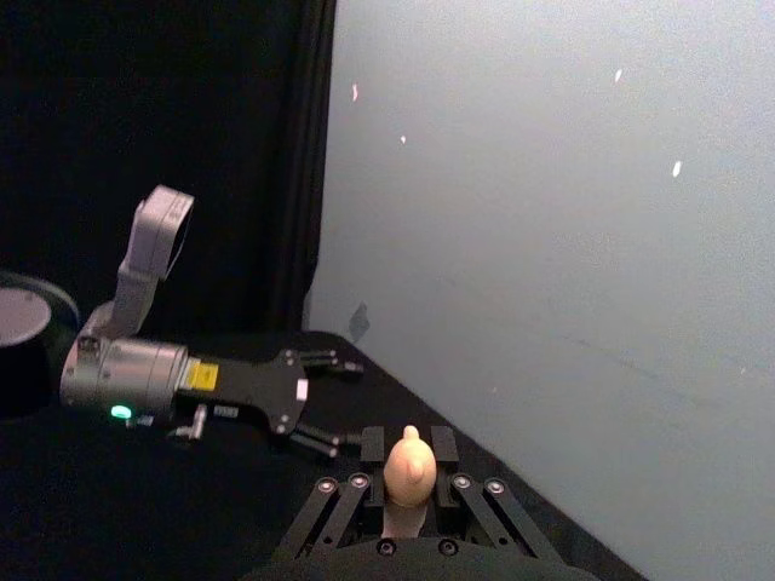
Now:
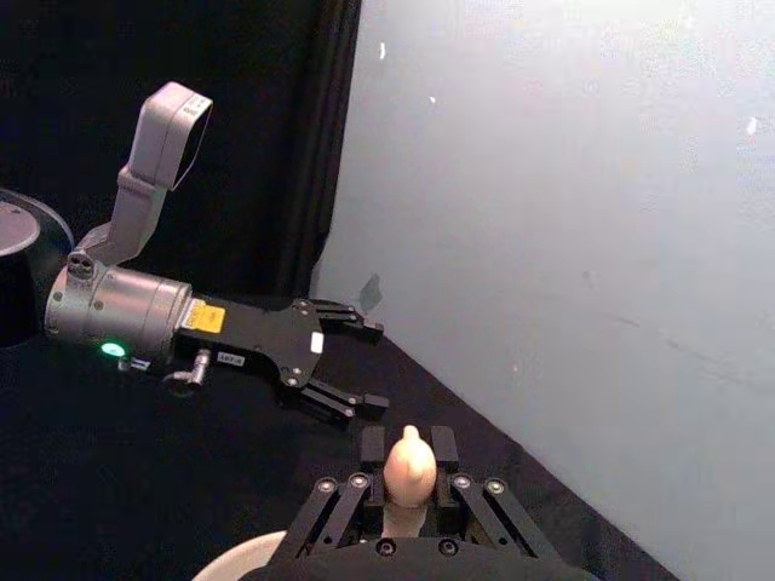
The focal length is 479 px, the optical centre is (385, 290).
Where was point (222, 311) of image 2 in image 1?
[215, 369]
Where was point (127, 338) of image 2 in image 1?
[133, 401]
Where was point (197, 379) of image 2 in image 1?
[197, 434]
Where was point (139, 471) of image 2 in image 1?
[150, 516]
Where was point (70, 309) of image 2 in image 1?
[82, 380]
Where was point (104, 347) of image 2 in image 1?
[113, 411]
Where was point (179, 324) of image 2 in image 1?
[178, 385]
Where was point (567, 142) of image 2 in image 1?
[524, 180]
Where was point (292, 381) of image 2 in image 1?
[281, 429]
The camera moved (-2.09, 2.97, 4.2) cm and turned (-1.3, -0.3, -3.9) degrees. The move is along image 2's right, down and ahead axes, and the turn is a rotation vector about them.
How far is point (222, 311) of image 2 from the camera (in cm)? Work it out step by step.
In image 1: (215, 369)
Lens distortion: small
Corrected for the turn = (215, 369) rotated by (1.3, 0.3, 3.9) degrees = (214, 346)
Disparity in y = 346 - 311 = 35 px
Pixels from centre = 346 - 290 = 56 px
Depth = (focal length × move down - pixels from centre × move ahead) / disparity = (479 × 2.97 - 56 × 4.2) / 35 = (1422.63 - 235.2) / 35 = 1187.43 / 35 = 33.9 cm
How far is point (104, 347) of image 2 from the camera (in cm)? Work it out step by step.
In image 1: (113, 411)
Lens distortion: small
Corrected for the turn = (113, 411) rotated by (1.3, 0.3, 3.9) degrees = (110, 381)
Disparity in y = 381 - 347 = 34 px
Pixels from centre = 381 - 290 = 91 px
Depth = (focal length × move down - pixels from centre × move ahead) / disparity = (479 × 2.97 - 91 × 4.2) / 34 = (1422.63 - 382.2) / 34 = 1040.43 / 34 = 30.6 cm
